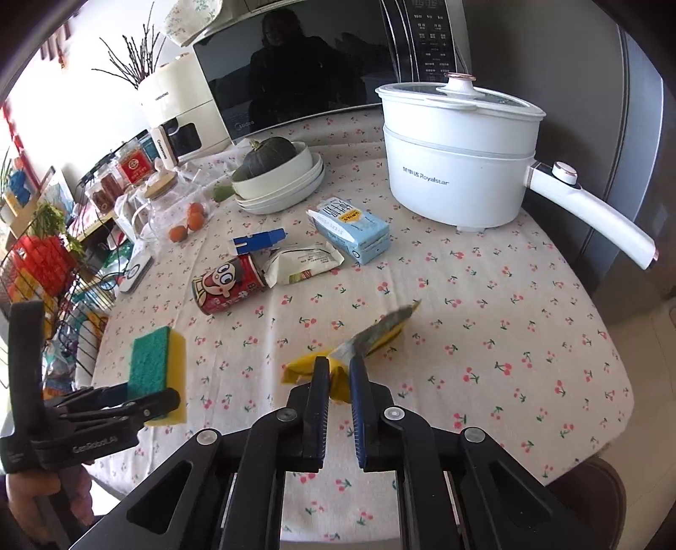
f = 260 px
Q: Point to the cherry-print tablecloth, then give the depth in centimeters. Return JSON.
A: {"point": [506, 318], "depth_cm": 23}
